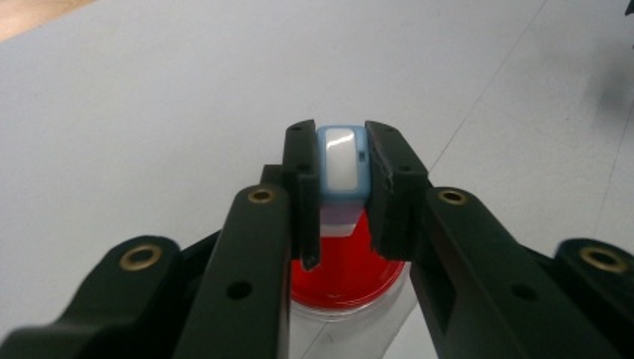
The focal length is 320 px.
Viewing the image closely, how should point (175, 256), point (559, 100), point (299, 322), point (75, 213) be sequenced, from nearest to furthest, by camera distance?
1. point (175, 256)
2. point (299, 322)
3. point (75, 213)
4. point (559, 100)

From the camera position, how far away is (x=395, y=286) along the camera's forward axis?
15.6 cm

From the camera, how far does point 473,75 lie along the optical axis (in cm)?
24.7

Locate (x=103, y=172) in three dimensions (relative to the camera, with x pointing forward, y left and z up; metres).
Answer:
(0.184, 0.121, 0.003)

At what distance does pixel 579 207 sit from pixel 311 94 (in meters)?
0.178

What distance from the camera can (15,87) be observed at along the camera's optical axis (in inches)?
8.60

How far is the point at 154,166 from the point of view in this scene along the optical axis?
0.616 ft

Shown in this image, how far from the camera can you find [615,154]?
0.209 meters

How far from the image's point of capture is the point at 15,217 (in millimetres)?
166

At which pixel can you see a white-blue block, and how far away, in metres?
[343,165], 0.102 metres

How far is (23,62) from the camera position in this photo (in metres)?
0.233

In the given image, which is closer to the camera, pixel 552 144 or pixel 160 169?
pixel 160 169

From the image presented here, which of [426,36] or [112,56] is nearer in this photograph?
[112,56]

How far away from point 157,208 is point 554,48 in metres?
0.326

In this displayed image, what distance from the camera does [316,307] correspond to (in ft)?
0.445

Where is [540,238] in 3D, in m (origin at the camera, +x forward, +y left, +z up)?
(0.174, -0.122, -0.032)

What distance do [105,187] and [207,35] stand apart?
0.488 ft

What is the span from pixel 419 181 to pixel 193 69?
20.9cm
